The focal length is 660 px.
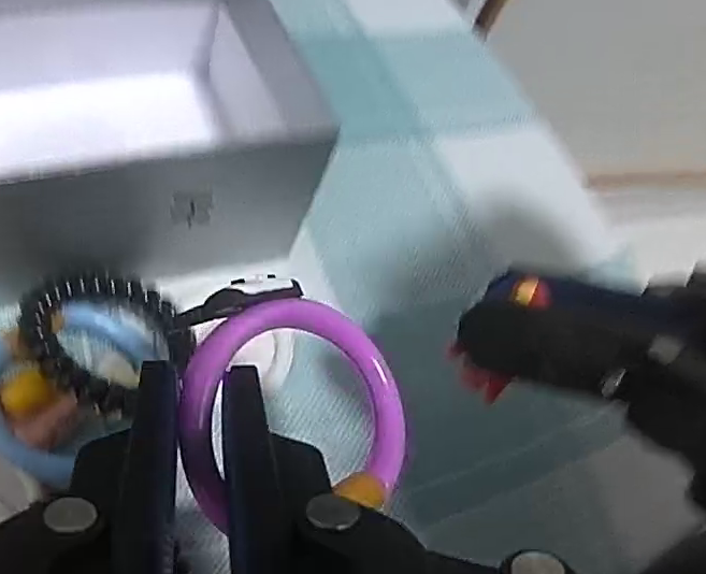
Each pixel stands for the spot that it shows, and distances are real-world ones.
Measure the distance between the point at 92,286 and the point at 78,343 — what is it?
19 millimetres

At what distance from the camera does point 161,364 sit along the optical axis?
0.375ft

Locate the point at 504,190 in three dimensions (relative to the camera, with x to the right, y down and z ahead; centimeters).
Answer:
(6.7, -4.0, 28.4)

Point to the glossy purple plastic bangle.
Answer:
(294, 406)

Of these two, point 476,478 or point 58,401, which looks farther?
point 476,478

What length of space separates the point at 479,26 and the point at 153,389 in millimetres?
466

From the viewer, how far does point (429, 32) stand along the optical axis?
32.9 centimetres

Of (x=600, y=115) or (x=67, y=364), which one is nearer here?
(x=67, y=364)

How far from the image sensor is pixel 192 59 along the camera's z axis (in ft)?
0.819

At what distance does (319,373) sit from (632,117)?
2.054ft

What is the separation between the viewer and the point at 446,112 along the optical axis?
298 millimetres

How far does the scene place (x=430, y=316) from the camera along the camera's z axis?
0.237m

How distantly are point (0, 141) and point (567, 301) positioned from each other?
196 millimetres

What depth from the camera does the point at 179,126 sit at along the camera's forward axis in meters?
0.243

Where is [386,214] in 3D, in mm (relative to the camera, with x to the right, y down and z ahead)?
(13, -27, 254)

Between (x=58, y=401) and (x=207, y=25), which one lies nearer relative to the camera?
(x=58, y=401)

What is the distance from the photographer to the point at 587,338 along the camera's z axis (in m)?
0.140

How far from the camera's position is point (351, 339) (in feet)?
0.461
